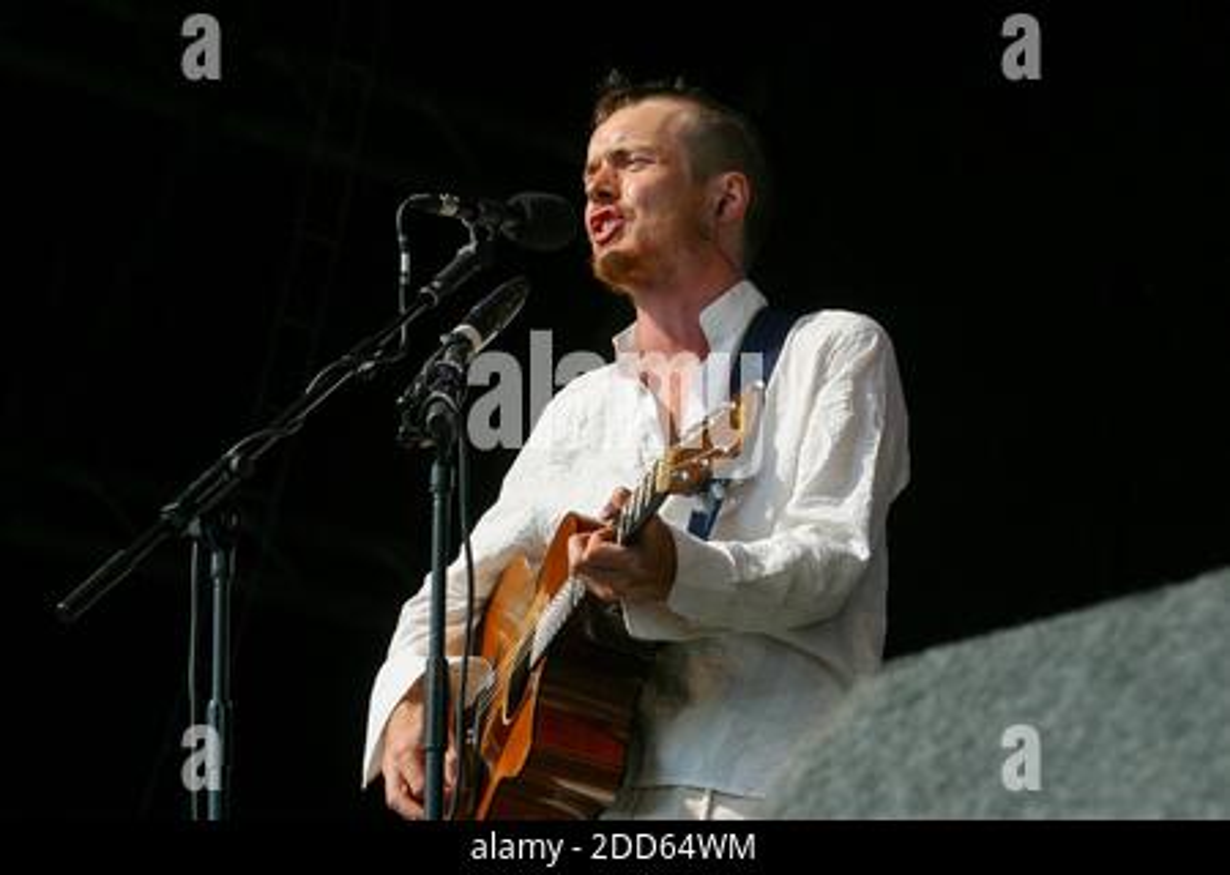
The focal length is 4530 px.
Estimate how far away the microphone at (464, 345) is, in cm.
647.3
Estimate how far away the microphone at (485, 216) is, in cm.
685.9
